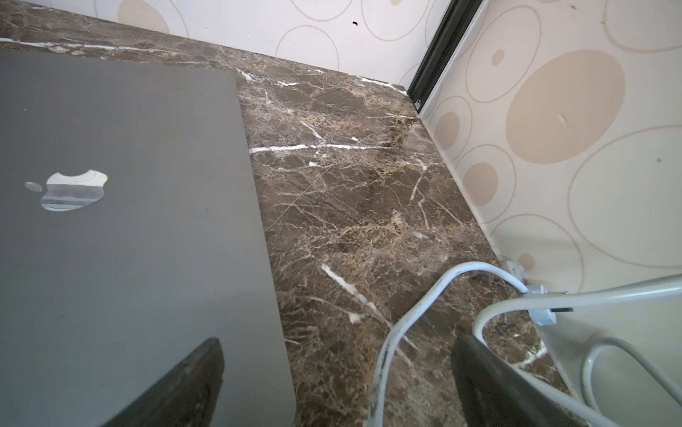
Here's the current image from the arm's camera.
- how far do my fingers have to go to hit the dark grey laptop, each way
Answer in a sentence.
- It's 13.5cm left, 1.8cm up and 6.5cm forward.
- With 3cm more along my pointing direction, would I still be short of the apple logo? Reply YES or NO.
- YES
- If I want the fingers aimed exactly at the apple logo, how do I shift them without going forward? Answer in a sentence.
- Move the gripper 16.9cm left and 3.3cm up.
